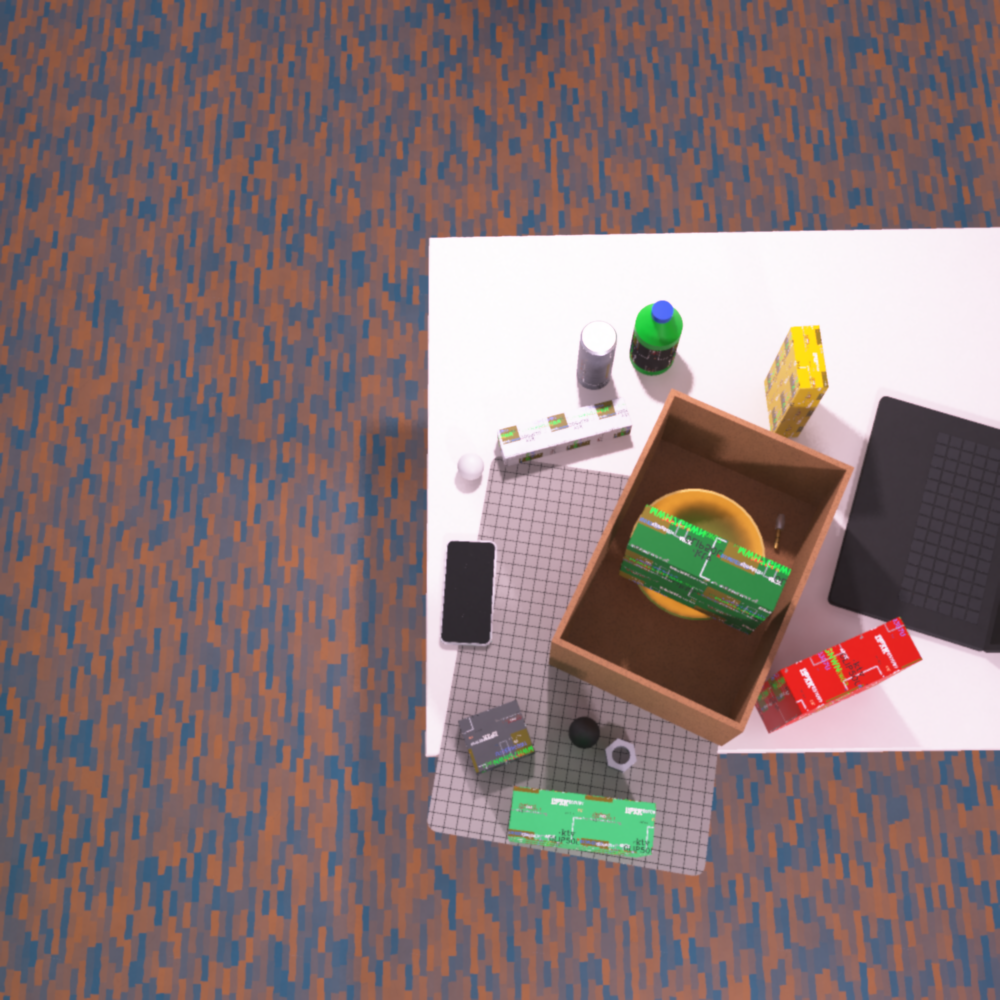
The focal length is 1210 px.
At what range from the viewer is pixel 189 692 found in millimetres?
2386

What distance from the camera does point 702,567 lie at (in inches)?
58.71

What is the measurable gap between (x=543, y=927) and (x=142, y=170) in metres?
1.843

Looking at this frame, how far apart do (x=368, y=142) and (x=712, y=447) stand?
140.3 cm

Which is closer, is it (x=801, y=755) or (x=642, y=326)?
(x=642, y=326)

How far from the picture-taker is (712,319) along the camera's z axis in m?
1.840

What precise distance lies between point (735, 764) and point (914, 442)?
0.831 meters

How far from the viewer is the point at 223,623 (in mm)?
2426

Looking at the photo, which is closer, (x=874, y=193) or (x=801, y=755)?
(x=801, y=755)

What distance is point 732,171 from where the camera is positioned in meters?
2.714

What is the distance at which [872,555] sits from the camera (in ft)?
5.623

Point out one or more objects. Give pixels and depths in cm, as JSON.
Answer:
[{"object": "ball", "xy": [584, 732], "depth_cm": 161.5}]

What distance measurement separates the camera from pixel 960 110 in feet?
9.025

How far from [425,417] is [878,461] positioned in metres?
1.069

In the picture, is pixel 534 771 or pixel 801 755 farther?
pixel 801 755

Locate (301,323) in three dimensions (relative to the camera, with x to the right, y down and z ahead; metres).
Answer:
(-0.429, -0.382, 2.620)

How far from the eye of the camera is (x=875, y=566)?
1.709m

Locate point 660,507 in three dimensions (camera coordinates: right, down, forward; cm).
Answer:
(22.6, 1.1, 170.6)
